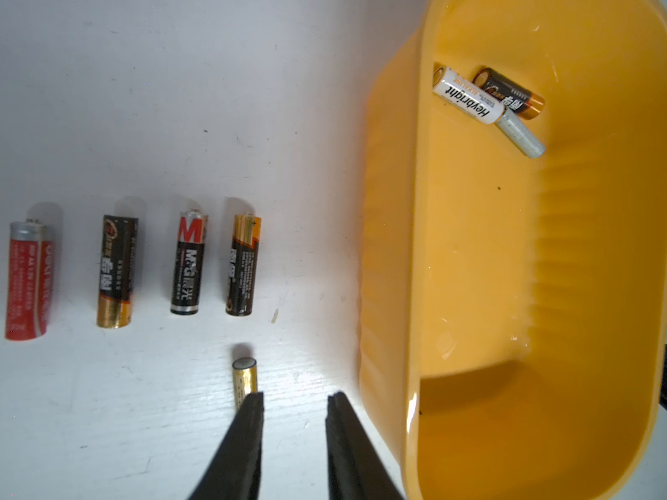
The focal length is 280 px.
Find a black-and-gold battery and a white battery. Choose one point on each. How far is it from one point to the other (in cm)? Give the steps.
Black-and-gold battery: at (119, 240), depth ≈ 12.7 cm
White battery: at (452, 87), depth ≈ 16.8 cm
Difference in the image plane ≈ 19.4 cm
Depth difference = 16.8 - 12.7 = 4.1 cm
Total distance = √(difference in the image plane² + depth difference²) = √(19.4² + 4.1²) = 19.8 cm
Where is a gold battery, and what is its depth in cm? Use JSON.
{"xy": [244, 367], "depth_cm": 14.8}
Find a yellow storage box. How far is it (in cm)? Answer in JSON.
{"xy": [516, 252], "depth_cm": 20.3}
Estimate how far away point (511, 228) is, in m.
0.200
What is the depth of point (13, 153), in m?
0.126
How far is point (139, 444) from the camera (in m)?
0.147
